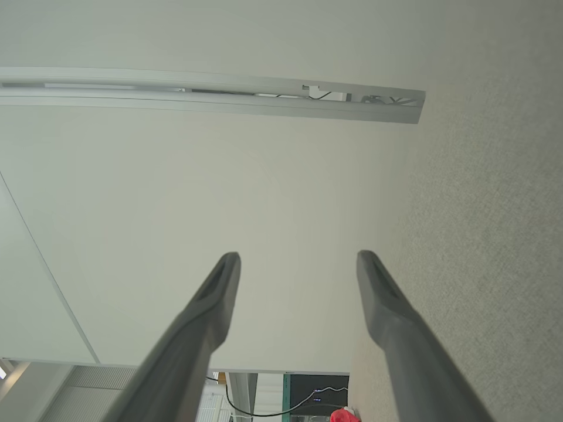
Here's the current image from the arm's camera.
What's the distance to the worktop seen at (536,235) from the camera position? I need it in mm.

It's 148 millimeters away.

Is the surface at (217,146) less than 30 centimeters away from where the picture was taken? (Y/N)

N

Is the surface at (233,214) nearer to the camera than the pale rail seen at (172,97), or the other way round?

The pale rail seen at (172,97) is nearer the lens.

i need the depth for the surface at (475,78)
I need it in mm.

Maybe 225 millimeters.

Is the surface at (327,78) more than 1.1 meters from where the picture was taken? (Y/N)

N

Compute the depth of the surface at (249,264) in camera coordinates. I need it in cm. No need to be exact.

I'd estimate 84 centimeters.

